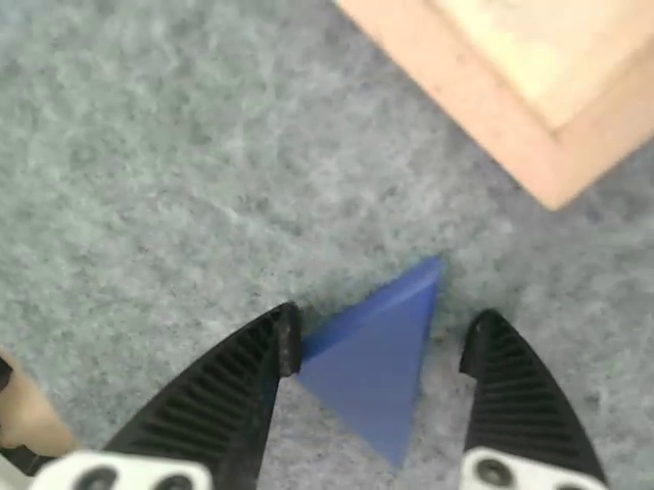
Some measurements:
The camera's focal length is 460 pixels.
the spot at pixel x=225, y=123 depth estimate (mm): 96
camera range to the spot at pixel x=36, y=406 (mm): 141
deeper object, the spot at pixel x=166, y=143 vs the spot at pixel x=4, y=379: spot at pixel x=4, y=379
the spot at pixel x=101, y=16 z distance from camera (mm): 88
